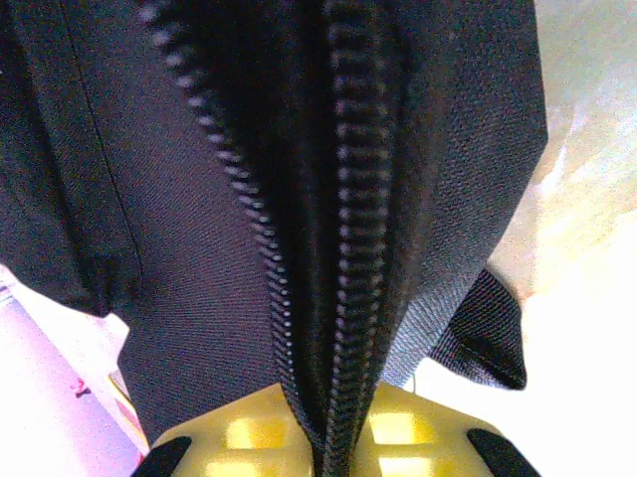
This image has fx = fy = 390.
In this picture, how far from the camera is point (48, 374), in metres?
~0.678 metres

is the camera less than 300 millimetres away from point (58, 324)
No

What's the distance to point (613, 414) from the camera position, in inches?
~4.7 inches

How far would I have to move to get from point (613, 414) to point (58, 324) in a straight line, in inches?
~25.0 inches

